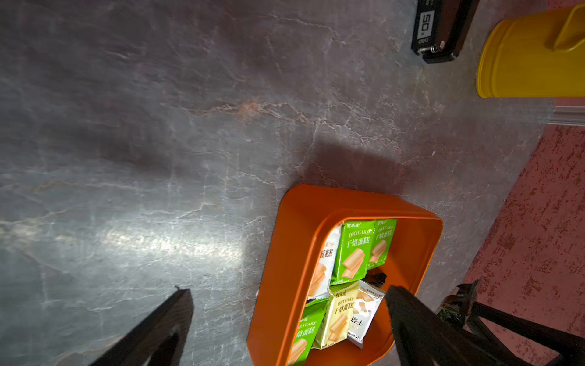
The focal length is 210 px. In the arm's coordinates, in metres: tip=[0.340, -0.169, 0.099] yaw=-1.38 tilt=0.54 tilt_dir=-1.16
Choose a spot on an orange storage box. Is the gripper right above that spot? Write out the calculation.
Orange storage box: at (315, 207)
Where the gripper would land: (235, 214)
Error right in the picture ≈ 0.052 m
Error up in the picture ≈ 0.007 m
Picture right, in the arm's axes = (cos(yaw), sin(yaw)) = (cos(-1.38), sin(-1.38)) = (0.190, -0.982)
Picture up, in the arm's axes = (-sin(yaw), cos(yaw)) = (0.982, 0.190)
Move = error right × picture right + error up × picture up = 0.052 × (0.190, -0.982) + 0.007 × (0.982, 0.190) = (0.017, -0.050) m
Target = tip + move = (0.340, -0.169) + (0.017, -0.050) = (0.357, -0.219) m
Length of the move = √(0.017² + (-0.050)²) = 0.053 m
Lined up (within 0.02 m)? 0.053 ≥ 0.02, so no
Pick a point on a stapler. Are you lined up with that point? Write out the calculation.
Stapler: at (443, 18)
Where the gripper would land: (235, 214)
Error right in the picture ≈ 0.191 m
Error up in the picture ≈ 0.141 m
Picture right, in the arm's axes = (cos(yaw), sin(yaw)) = (cos(-1.38), sin(-1.38)) = (0.190, -0.982)
Picture up, in the arm's axes = (-sin(yaw), cos(yaw)) = (0.982, 0.190)
Move = error right × picture right + error up × picture up = 0.191 × (0.190, -0.982) + 0.141 × (0.982, 0.190) = (0.175, -0.161) m
Target = tip + move = (0.340, -0.169) + (0.175, -0.161) = (0.515, -0.330) m
Length of the move = √(0.175² + (-0.161)²) = 0.238 m
Lined up (within 0.02 m)? 0.238 ≥ 0.02, so no
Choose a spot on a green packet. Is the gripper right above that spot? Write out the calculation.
Green packet: at (313, 313)
Where the gripper would land: (235, 214)
Error right in the picture ≈ 0.060 m
Error up in the picture ≈ -0.107 m
Picture right, in the arm's axes = (cos(yaw), sin(yaw)) = (cos(-1.38), sin(-1.38)) = (0.190, -0.982)
Picture up, in the arm's axes = (-sin(yaw), cos(yaw)) = (0.982, 0.190)
Move = error right × picture right + error up × picture up = 0.060 × (0.190, -0.982) + (-0.107) × (0.982, 0.190) = (-0.094, -0.079) m
Target = tip + move = (0.340, -0.169) + (-0.094, -0.079) = (0.246, -0.248) m
Length of the move = √((-0.094)² + (-0.079)²) = 0.123 m
Lined up (within 0.02 m)? 0.123 ≥ 0.02, so no
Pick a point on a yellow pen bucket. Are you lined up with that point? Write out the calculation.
Yellow pen bucket: at (533, 55)
Where the gripper would land: (235, 214)
Error right in the picture ≈ 0.334 m
Error up in the picture ≈ 0.122 m
Picture right, in the arm's axes = (cos(yaw), sin(yaw)) = (cos(-1.38), sin(-1.38)) = (0.190, -0.982)
Picture up, in the arm's axes = (-sin(yaw), cos(yaw)) = (0.982, 0.190)
Move = error right × picture right + error up × picture up = 0.334 × (0.190, -0.982) + 0.122 × (0.982, 0.190) = (0.183, -0.305) m
Target = tip + move = (0.340, -0.169) + (0.183, -0.305) = (0.523, -0.474) m
Length of the move = √(0.183² + (-0.305)²) = 0.356 m
Lined up (within 0.02 m)? 0.356 ≥ 0.02, so no
